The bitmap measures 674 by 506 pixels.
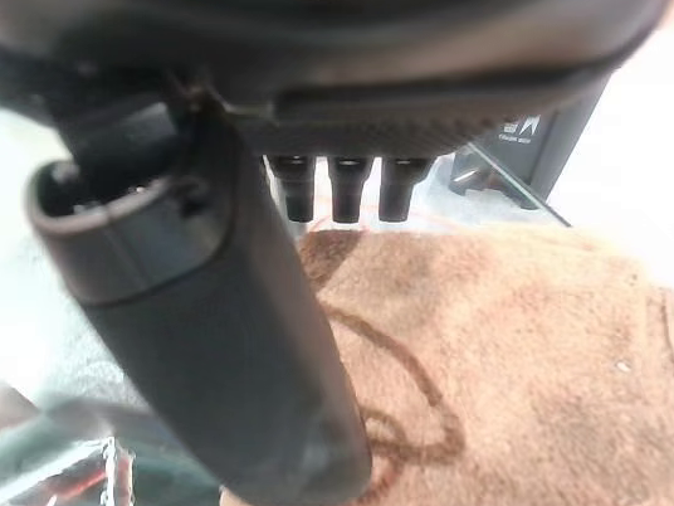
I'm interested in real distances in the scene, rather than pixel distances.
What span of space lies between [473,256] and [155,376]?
212 mm

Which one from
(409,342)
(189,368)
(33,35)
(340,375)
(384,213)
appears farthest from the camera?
(409,342)

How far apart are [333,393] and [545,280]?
0.183 metres

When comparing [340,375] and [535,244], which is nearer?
[340,375]

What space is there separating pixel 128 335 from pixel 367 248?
19.8 cm

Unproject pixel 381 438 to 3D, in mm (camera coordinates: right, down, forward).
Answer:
(20, 83, 173)

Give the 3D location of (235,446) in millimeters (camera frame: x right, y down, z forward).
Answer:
(-21, 40, 80)

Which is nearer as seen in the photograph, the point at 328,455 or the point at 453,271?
the point at 328,455

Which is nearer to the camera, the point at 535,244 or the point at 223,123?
the point at 223,123

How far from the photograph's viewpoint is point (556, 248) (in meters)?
0.246

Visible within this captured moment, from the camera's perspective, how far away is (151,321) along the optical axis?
0.061m

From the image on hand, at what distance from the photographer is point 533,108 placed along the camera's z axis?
0.201 ft

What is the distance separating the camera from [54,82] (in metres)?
0.050

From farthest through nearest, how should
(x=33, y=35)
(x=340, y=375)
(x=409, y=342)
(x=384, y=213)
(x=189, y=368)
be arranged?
(x=409, y=342) → (x=384, y=213) → (x=340, y=375) → (x=189, y=368) → (x=33, y=35)

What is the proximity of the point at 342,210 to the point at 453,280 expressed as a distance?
4.56 inches

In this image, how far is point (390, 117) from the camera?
6.2 cm

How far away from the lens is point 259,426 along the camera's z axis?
8.1cm

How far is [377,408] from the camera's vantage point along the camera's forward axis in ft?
0.602

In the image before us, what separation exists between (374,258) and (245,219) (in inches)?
7.31

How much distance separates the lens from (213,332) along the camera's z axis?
2.62 inches

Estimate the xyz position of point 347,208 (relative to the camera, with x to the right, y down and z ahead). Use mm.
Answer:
(4, -16, 140)

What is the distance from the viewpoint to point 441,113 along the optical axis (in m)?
0.062
